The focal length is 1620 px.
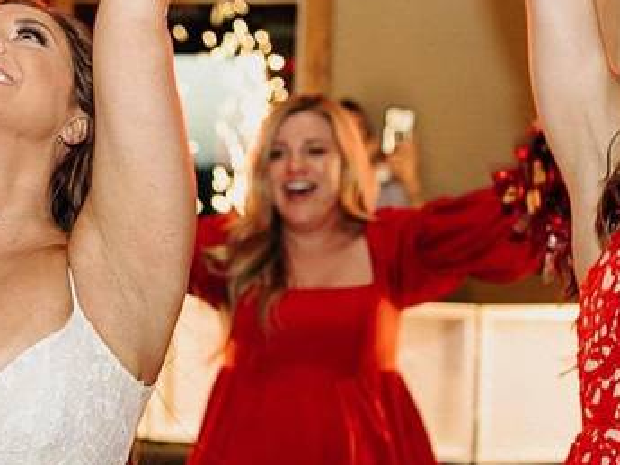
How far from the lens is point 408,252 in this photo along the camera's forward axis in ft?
10.6

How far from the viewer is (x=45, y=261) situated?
1840 mm

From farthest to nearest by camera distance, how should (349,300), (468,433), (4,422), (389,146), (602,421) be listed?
(389,146), (468,433), (349,300), (602,421), (4,422)

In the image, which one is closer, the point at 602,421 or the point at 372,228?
the point at 602,421

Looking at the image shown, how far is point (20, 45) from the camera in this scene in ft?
6.28

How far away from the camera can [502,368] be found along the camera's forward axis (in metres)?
4.18

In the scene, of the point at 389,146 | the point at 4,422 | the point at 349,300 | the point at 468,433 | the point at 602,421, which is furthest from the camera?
the point at 389,146

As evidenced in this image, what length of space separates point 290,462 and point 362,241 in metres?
0.47

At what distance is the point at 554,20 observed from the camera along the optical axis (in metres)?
2.31

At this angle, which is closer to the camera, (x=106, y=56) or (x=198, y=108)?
(x=106, y=56)

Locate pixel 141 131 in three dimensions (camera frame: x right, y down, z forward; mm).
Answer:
(-181, -109, 1742)

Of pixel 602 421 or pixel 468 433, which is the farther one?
pixel 468 433

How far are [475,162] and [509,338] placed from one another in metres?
2.20

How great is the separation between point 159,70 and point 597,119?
83 cm

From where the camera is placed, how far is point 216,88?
654 cm

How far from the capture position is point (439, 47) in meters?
6.28

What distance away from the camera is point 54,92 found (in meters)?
1.93

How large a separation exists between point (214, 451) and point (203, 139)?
355 cm

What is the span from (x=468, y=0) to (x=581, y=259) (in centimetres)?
393

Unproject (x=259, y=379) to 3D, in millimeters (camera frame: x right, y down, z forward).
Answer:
(-98, 288, 3189)

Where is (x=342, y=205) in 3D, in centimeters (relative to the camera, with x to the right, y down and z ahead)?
(6, -5, 326)

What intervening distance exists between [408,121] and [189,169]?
4.49 meters

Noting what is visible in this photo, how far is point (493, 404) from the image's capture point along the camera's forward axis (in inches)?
165
